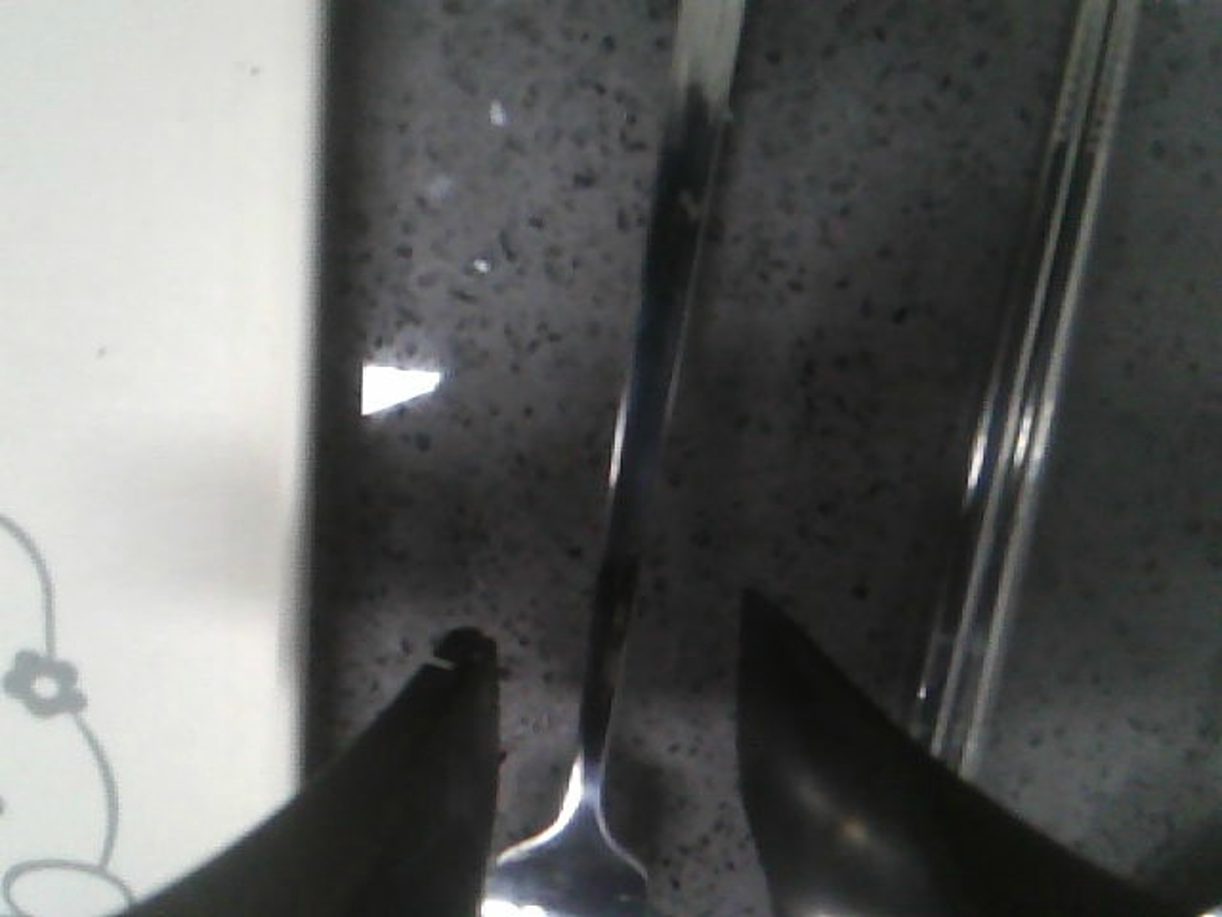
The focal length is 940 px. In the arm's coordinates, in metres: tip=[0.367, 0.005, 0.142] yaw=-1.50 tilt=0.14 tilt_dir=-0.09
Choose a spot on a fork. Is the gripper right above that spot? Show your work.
Fork: at (569, 870)
Where the gripper would land: (622, 611)
Offset right in the picture ~ -0.009 m
Offset up in the picture ~ -0.043 m
Picture right, in the arm's axes = (cos(yaw), sin(yaw)) = (cos(-1.50), sin(-1.50)) = (0.071, -0.997)
Picture up, in the arm's axes = (-sin(yaw), cos(yaw)) = (0.997, 0.071)
Move = offset right * picture right + offset up * picture up = -0.009 * (0.071, -0.997) + (-0.043) * (0.997, 0.071) = (-0.044, 0.006) m
New position = tip + move = (0.367, 0.005) + (-0.044, 0.006) = (0.323, 0.011) m
Distance to move = sqrt((-0.044)**2 + 0.006**2) = 0.044 m
Lined up (within 0.02 m)? 0.044 >= 0.02, so no
